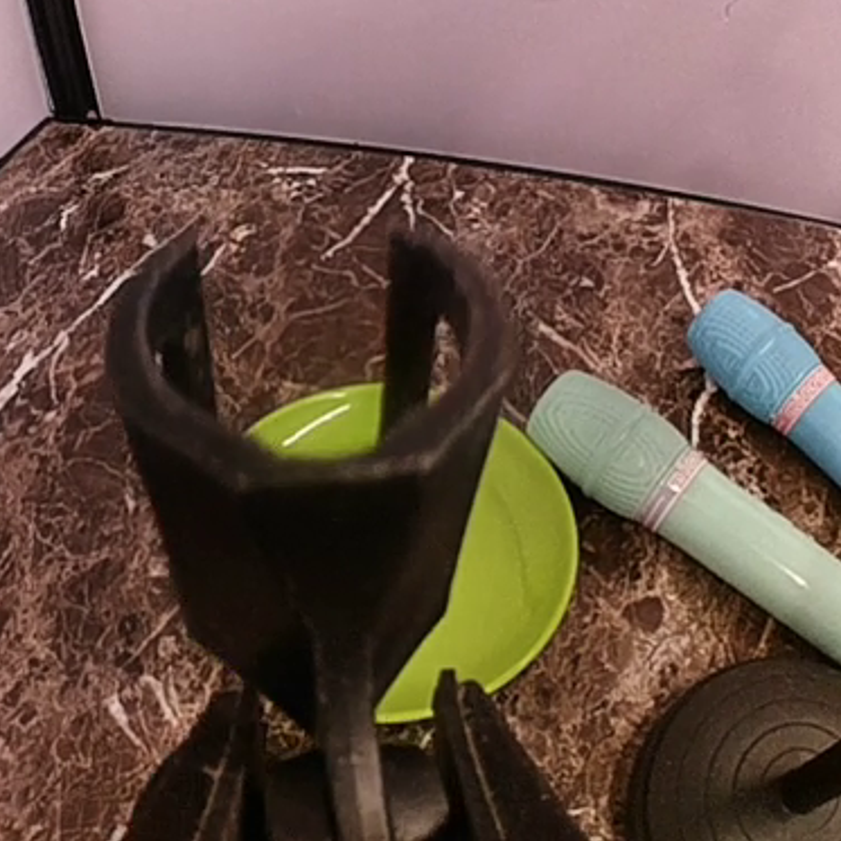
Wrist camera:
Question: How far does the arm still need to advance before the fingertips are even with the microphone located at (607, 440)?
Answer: 178 millimetres.

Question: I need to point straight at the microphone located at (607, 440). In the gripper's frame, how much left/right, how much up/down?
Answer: Right by 104 millimetres; down by 76 millimetres.

